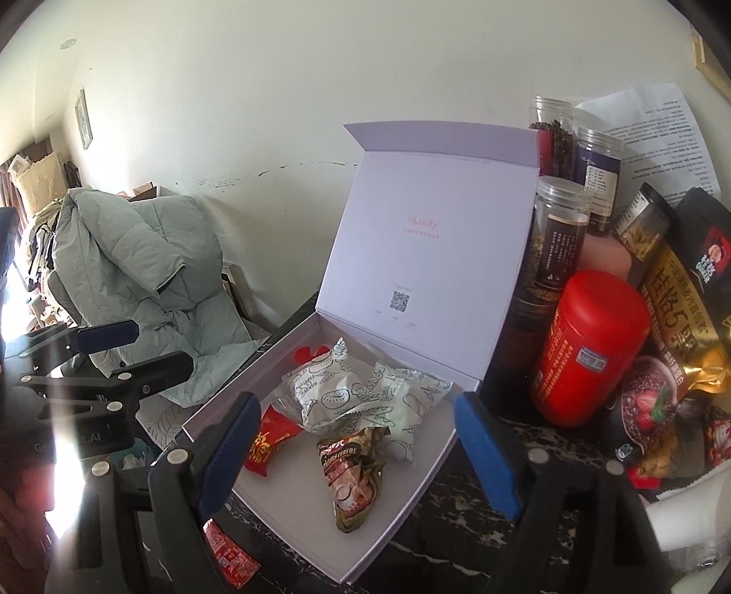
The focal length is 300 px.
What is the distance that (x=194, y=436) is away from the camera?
25.4 centimetres

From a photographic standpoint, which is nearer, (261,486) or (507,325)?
(261,486)

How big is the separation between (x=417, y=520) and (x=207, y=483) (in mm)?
233

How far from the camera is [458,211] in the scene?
0.29 meters

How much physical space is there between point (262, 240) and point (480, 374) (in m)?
0.63

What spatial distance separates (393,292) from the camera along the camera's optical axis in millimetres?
324

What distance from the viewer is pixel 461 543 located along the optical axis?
18.6cm

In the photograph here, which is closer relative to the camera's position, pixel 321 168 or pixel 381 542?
pixel 381 542

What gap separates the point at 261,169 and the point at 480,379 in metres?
0.60

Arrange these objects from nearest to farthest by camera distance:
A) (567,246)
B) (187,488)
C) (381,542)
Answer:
(187,488) < (381,542) < (567,246)

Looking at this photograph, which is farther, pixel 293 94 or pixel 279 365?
pixel 293 94

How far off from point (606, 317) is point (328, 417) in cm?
27.4

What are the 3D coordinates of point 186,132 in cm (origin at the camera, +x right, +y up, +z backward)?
(-49.4, 47.2, -62.7)

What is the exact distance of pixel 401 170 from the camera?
33.4cm

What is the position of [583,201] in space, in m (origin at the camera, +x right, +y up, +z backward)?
(0.205, 0.093, -0.213)

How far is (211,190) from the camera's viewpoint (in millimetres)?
713

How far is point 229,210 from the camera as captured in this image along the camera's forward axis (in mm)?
722

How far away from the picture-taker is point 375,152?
0.36m

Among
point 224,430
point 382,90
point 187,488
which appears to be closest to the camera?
point 187,488

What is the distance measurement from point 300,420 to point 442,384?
0.16 m

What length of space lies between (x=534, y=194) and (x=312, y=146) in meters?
0.41

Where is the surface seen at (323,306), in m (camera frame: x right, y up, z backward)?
(-0.054, -0.012, -0.376)

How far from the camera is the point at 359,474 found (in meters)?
0.21
